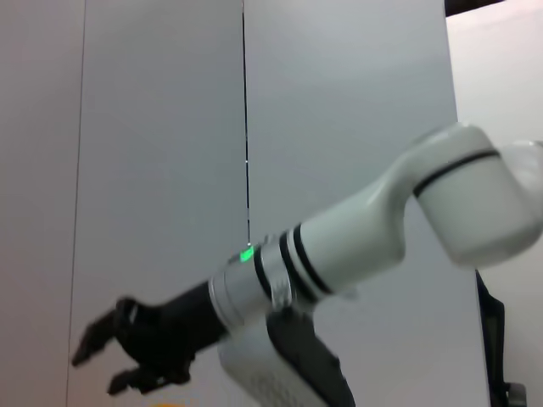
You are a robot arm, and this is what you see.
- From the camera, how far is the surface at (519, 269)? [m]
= 2.331
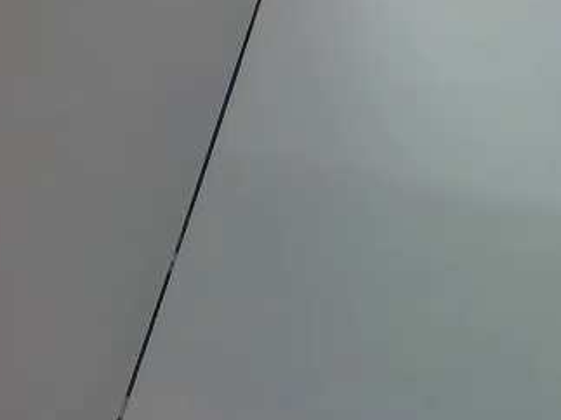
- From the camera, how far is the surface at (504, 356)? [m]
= 0.848
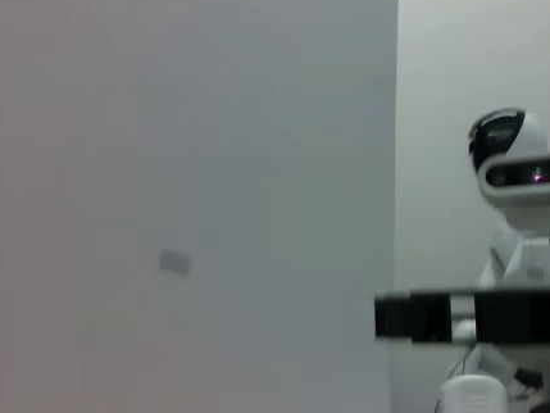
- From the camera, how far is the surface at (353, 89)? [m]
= 0.736
